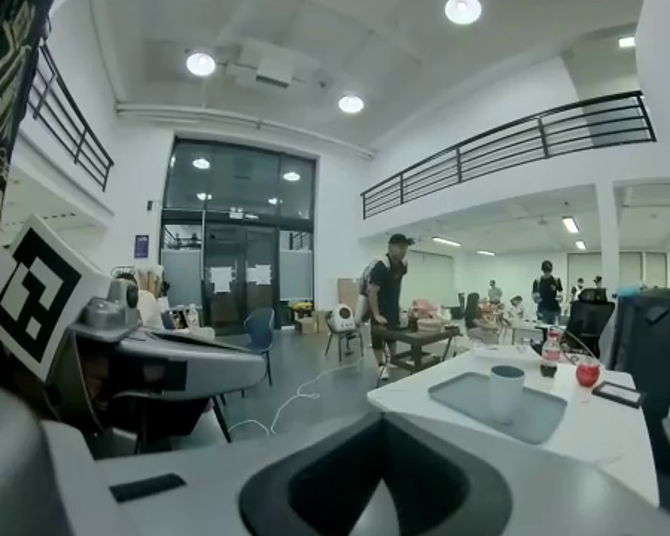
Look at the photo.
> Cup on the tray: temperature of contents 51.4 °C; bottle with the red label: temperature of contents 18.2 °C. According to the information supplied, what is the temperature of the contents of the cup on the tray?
The temperature of the contents of the cup is 51.4 °C.
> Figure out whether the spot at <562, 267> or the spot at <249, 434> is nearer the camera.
the spot at <249, 434>
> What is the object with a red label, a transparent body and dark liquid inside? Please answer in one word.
Bottle
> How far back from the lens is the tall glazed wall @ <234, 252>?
17.0 ft
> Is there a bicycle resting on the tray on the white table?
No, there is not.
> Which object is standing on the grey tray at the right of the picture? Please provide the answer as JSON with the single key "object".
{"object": "cup"}
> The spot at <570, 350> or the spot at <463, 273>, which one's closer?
the spot at <570, 350>
